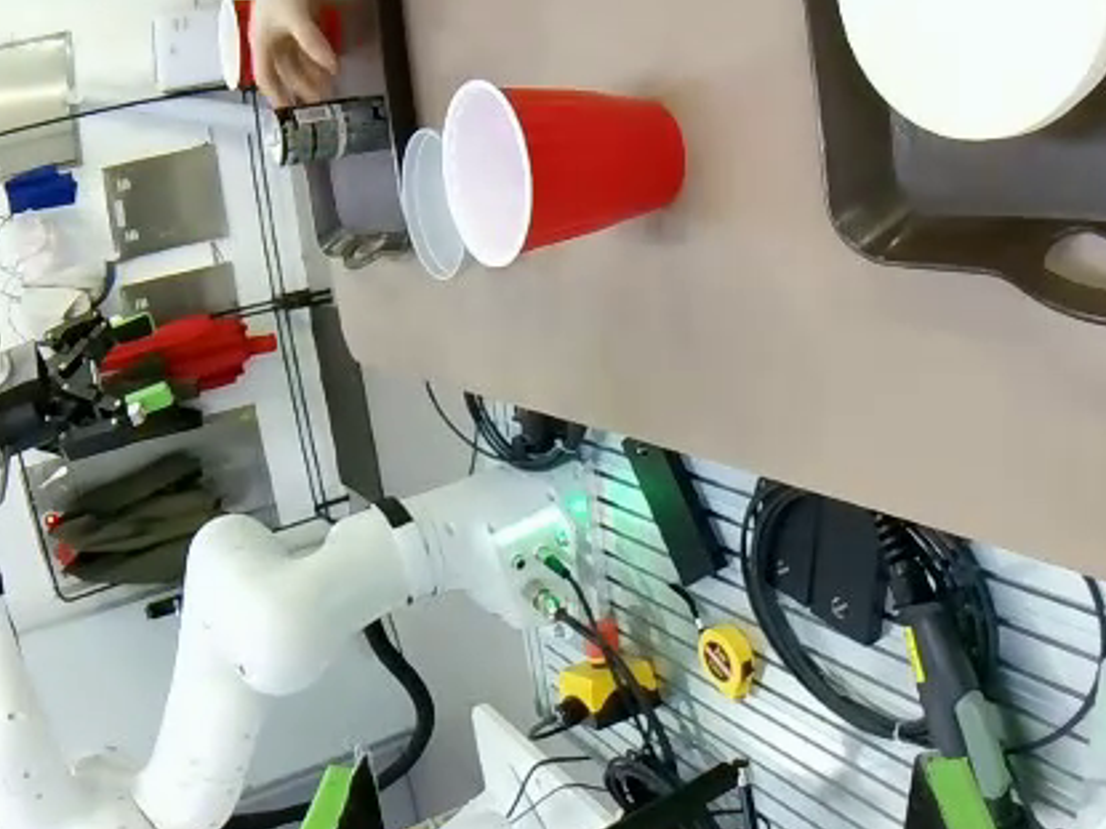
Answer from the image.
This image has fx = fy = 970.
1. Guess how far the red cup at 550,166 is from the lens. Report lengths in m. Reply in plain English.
Looking through the camera, the red cup at 550,166 is about 0.441 m away.
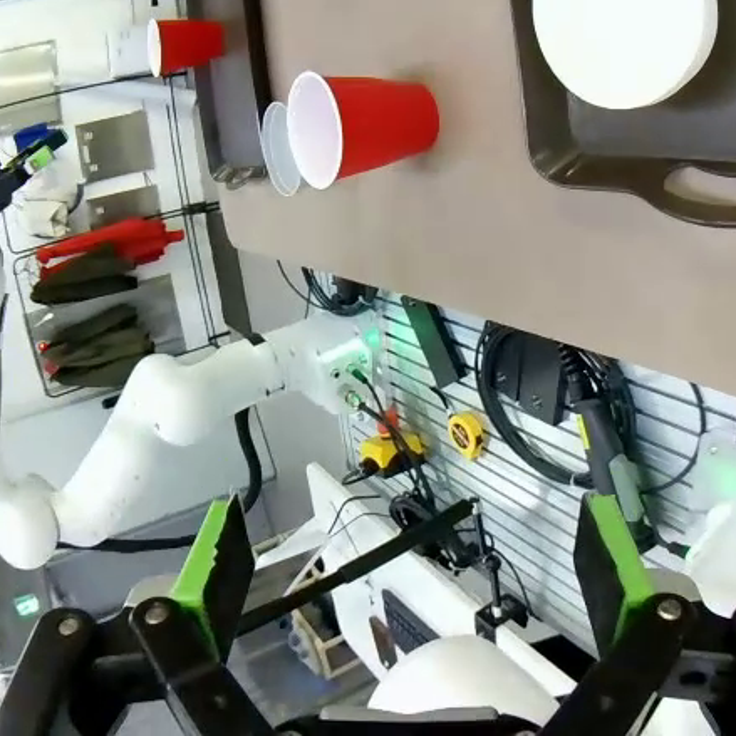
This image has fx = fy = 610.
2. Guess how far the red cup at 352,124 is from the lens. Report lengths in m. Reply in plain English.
Looking through the camera, the red cup at 352,124 is about 0.442 m away.
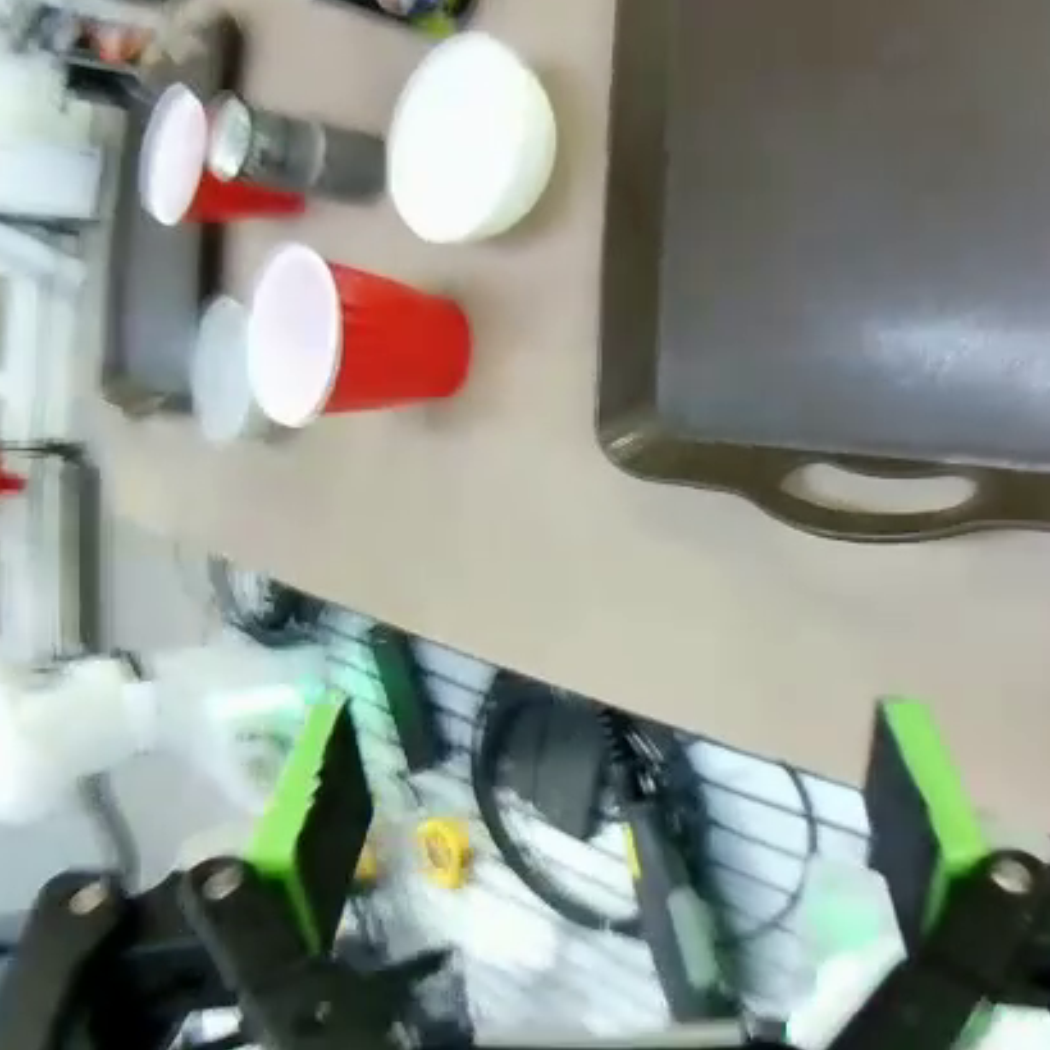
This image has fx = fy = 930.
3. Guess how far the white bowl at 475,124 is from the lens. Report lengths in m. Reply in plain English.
Looking through the camera, the white bowl at 475,124 is about 0.482 m away.
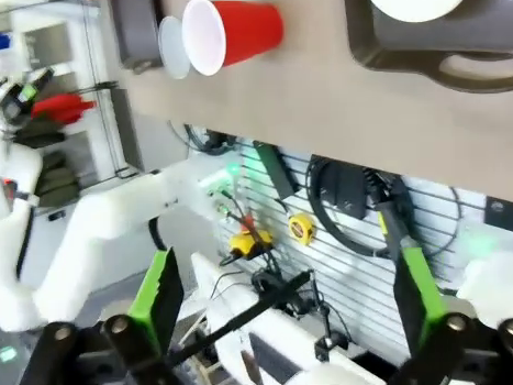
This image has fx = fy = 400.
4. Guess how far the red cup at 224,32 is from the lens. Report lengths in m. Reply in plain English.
Looking through the camera, the red cup at 224,32 is about 0.437 m away.
